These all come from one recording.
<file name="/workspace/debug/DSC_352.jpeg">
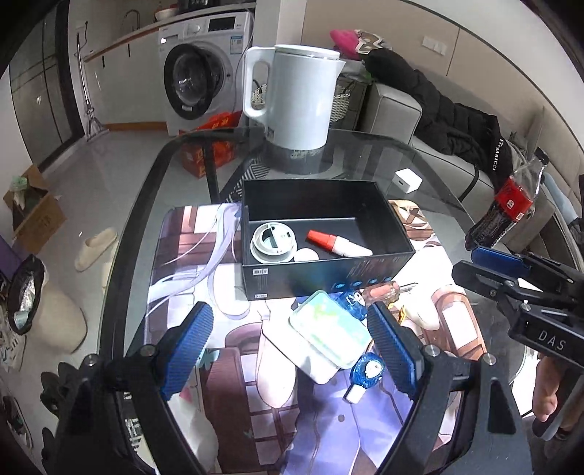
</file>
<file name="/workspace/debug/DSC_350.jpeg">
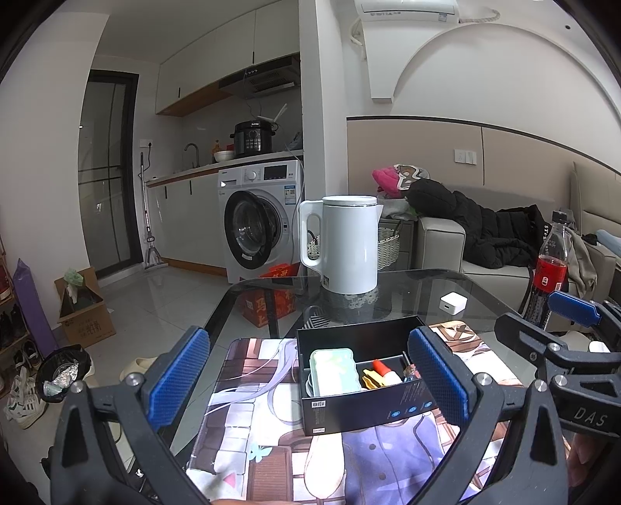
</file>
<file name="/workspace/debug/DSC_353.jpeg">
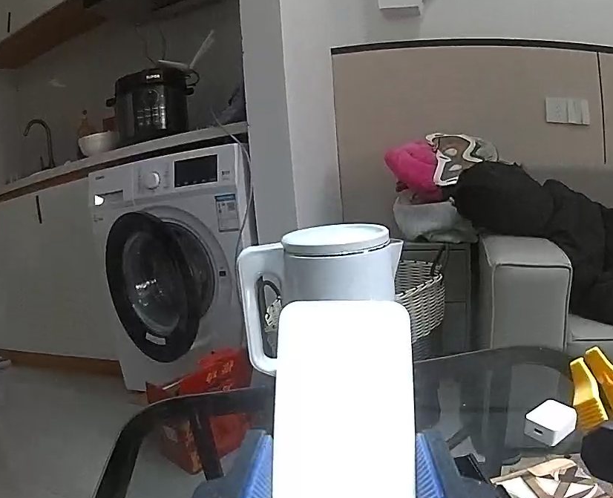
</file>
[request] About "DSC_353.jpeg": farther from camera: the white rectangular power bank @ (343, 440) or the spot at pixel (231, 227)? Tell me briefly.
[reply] The farther one is the spot at pixel (231, 227).
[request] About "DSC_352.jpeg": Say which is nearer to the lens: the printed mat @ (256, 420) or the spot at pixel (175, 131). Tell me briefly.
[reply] I'd say the printed mat @ (256, 420).
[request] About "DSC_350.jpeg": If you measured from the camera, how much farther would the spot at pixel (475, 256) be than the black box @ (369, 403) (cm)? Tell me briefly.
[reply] It's 70.5 cm deeper.
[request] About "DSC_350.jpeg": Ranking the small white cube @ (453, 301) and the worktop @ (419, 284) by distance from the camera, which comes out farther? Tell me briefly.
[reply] Farther: the worktop
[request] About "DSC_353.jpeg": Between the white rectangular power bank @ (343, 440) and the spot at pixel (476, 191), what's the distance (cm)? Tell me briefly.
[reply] Best guess: 115.5 cm.
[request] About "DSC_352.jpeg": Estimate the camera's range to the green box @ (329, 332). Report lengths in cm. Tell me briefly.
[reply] Around 20.4 cm.
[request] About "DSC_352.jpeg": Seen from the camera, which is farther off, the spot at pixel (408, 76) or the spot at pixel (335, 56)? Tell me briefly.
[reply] The more distant is the spot at pixel (408, 76).
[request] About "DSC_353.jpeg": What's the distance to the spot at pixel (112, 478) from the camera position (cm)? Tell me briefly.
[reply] Depth: 45.4 cm.
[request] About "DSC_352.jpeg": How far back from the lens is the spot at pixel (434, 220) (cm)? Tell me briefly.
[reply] 36.4 cm or so.
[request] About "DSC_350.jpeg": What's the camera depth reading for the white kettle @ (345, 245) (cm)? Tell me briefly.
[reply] Around 53.6 cm.
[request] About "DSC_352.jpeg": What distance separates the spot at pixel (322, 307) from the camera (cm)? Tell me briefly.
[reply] Close to 22.0 cm.
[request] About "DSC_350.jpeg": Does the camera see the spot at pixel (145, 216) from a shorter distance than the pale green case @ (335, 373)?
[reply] Nope.
